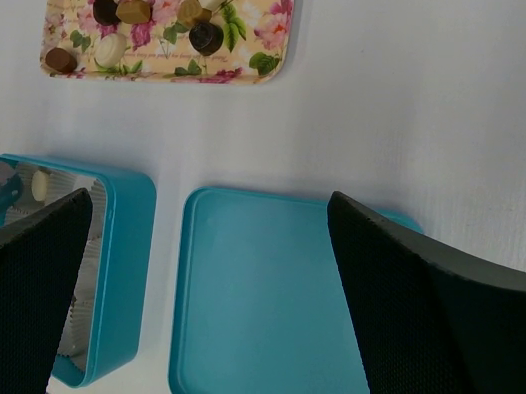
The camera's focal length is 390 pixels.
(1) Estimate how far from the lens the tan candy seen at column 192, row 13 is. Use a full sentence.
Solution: The tan candy seen at column 192, row 13 sits 32.7 cm from the camera.
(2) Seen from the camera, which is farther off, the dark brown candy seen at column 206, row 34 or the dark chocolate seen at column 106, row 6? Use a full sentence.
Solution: Between the dark brown candy seen at column 206, row 34 and the dark chocolate seen at column 106, row 6, the one lying at greater depth is the dark chocolate.
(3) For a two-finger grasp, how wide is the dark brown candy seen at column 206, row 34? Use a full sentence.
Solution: From the image, the width of the dark brown candy seen at column 206, row 34 is estimated at 2.7 cm.
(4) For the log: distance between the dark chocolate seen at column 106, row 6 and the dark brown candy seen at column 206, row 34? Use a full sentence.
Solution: The dark brown candy seen at column 206, row 34 lies at a distance from the dark chocolate seen at column 106, row 6 of about 12.6 cm.
